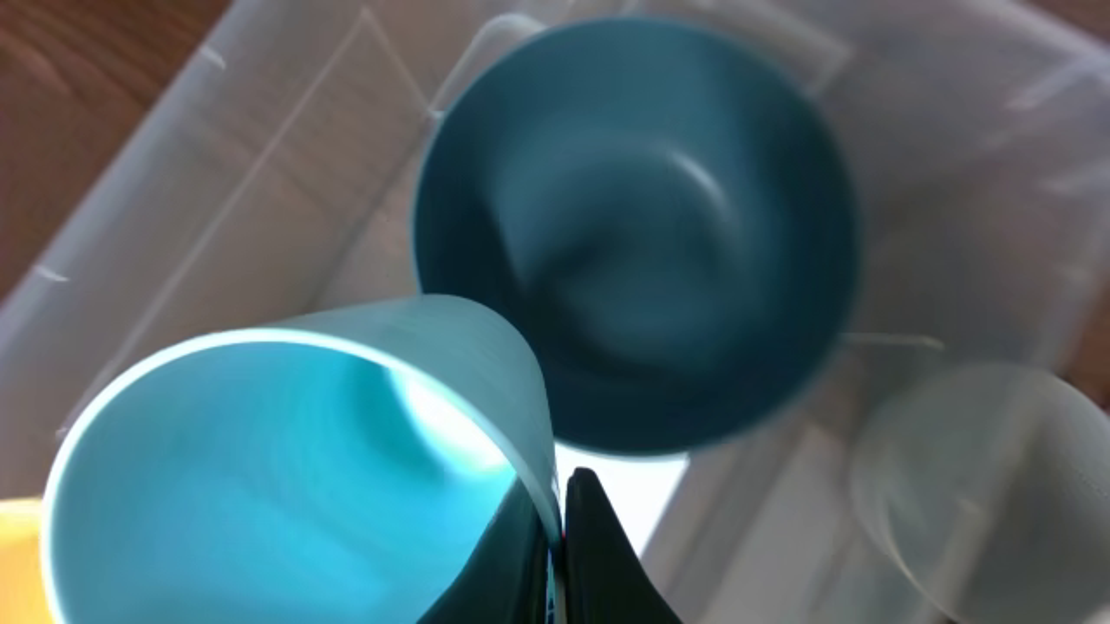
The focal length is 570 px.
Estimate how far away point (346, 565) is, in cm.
13.0
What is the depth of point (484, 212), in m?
0.25
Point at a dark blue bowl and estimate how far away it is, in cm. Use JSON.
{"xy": [637, 207], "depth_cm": 27.6}
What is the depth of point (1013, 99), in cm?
22.2
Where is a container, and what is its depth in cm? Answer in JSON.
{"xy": [236, 227], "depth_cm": 22.2}
